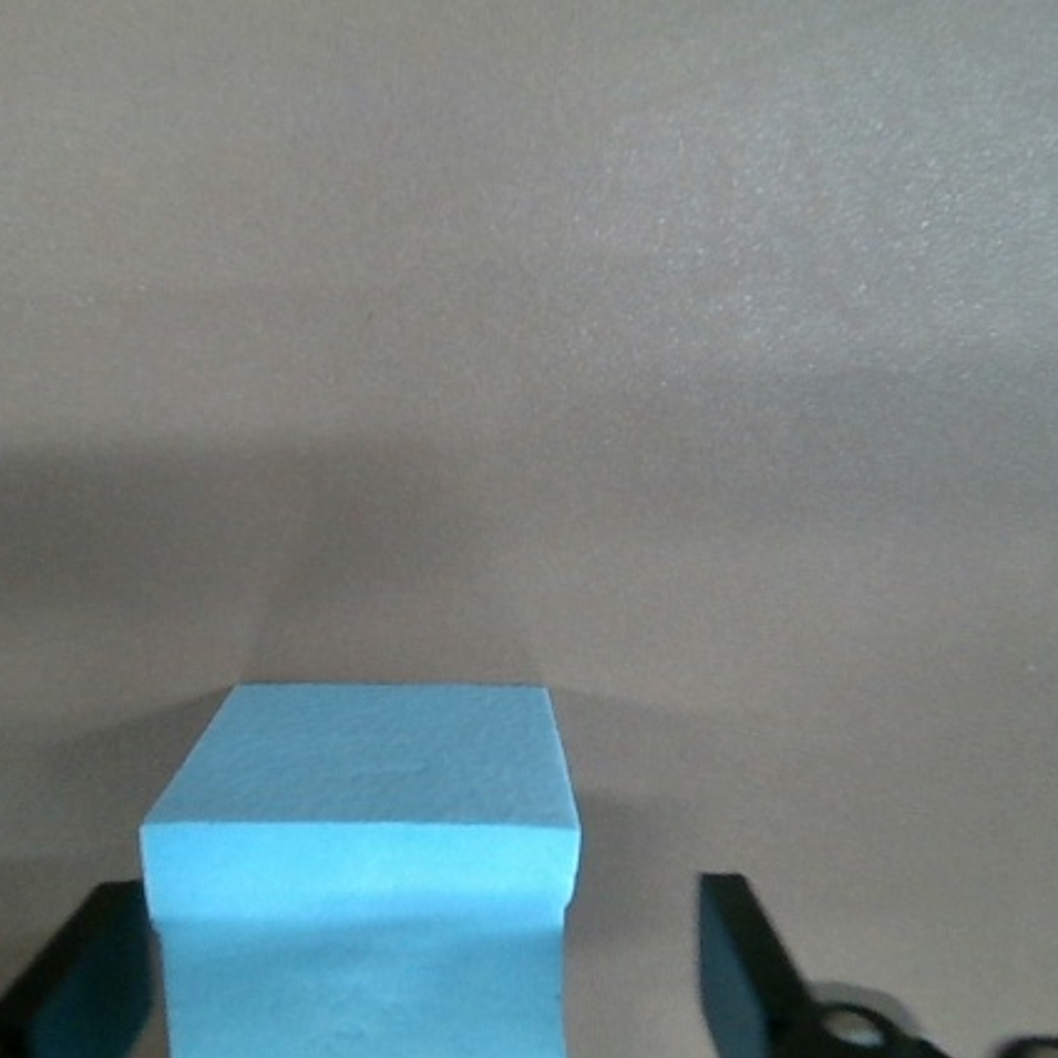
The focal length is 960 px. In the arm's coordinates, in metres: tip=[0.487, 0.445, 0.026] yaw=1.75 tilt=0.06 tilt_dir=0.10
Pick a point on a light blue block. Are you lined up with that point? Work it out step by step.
Light blue block: at (363, 848)
Where the gripper would land: (424, 897)
Offset right in the image ~ -0.006 m
Offset up in the image ~ 0.025 m
Image right, in the arm's axes = (cos(yaw), sin(yaw)) = (cos(1.75), sin(1.75)) = (-0.178, 0.984)
Image up, in the arm's axes = (-sin(yaw), cos(yaw)) = (-0.984, -0.178)
Move = offset right * image right + offset up * image up = -0.006 * (-0.178, 0.984) + 0.025 * (-0.984, -0.178) = (-0.024, -0.010) m
Goal = tip + move = (0.487, 0.445) + (-0.024, -0.010) = (0.463, 0.435) m
Distance to move = sqrt((-0.024)**2 + (-0.010)**2) = 0.026 m
Lined up (within 0.02 m)? 0.026 >= 0.02, so no
